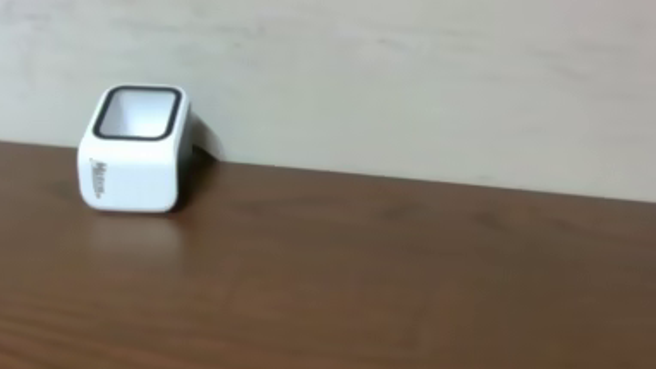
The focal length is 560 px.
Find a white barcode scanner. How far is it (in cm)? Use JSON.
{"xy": [136, 141], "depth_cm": 48.6}
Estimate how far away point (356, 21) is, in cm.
52.9
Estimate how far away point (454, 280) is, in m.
0.436
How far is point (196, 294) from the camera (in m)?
0.406
